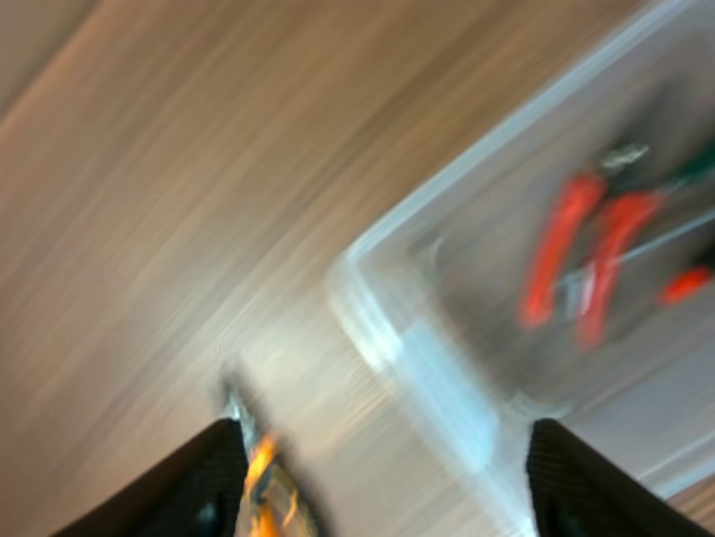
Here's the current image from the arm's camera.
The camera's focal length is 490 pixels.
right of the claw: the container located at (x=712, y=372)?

Yep.

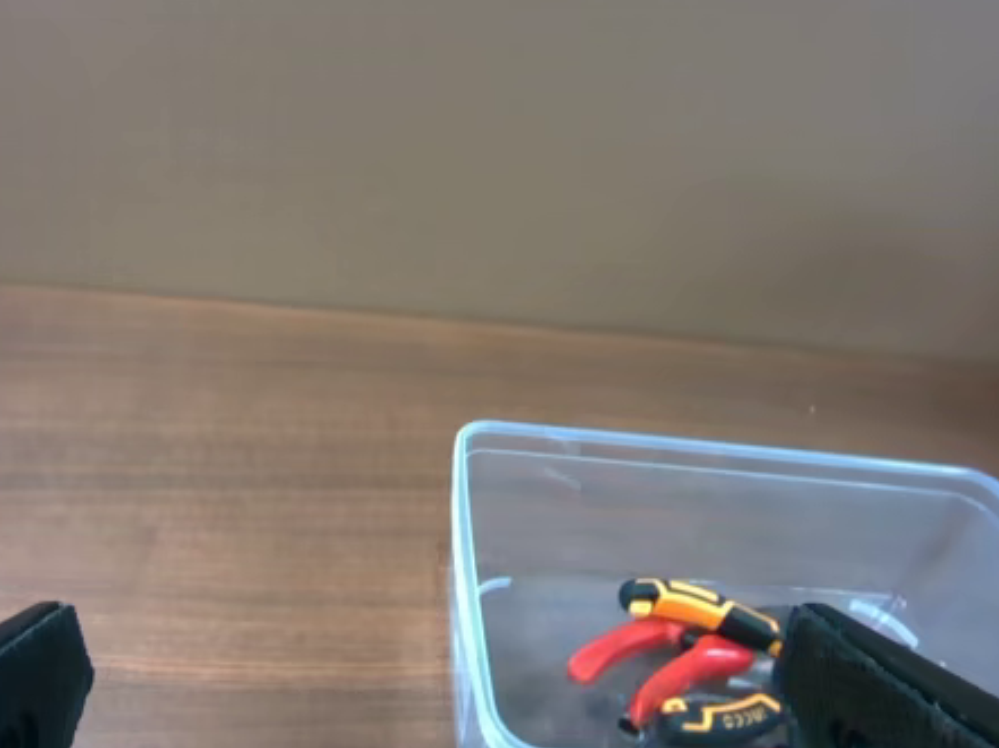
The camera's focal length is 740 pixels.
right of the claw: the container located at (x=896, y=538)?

Yep.

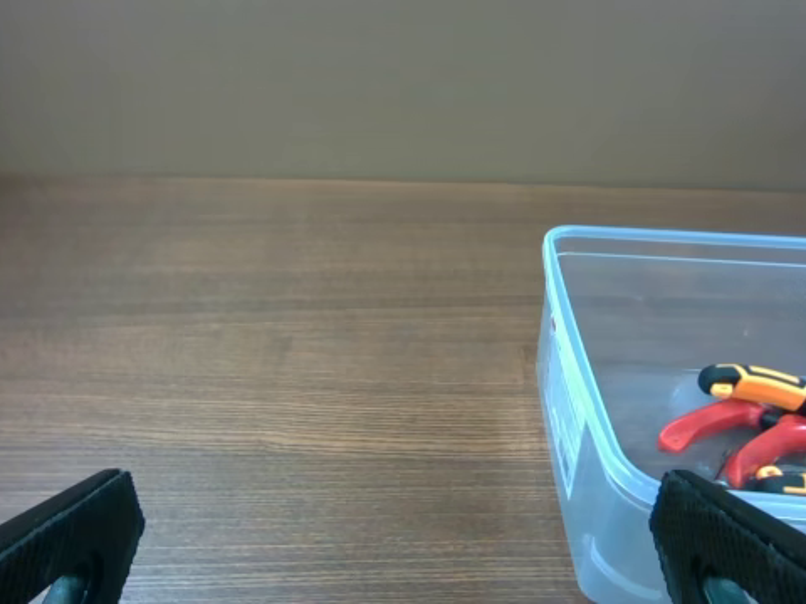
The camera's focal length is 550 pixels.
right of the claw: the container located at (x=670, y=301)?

Yep.

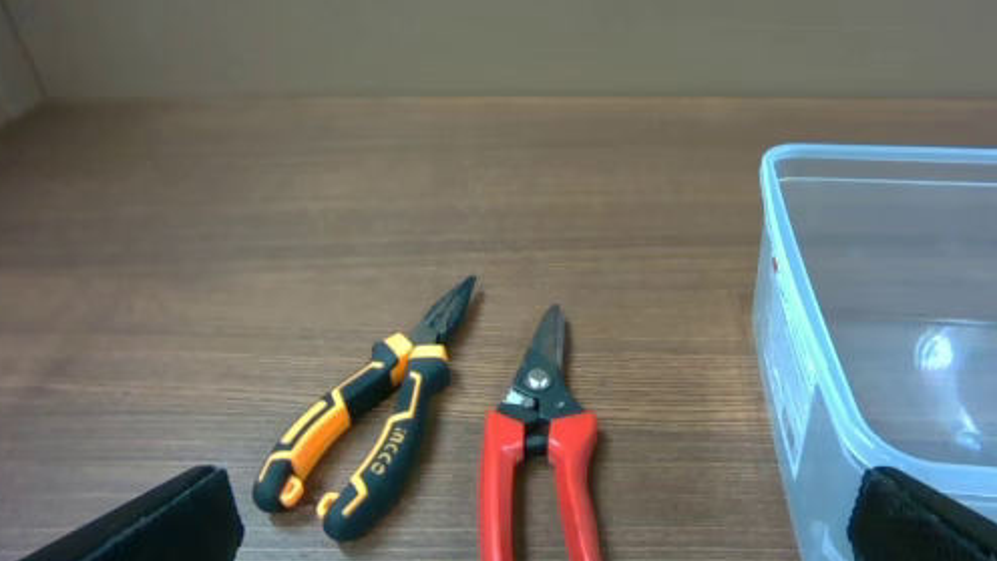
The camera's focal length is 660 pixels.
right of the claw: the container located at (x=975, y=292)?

Yep.

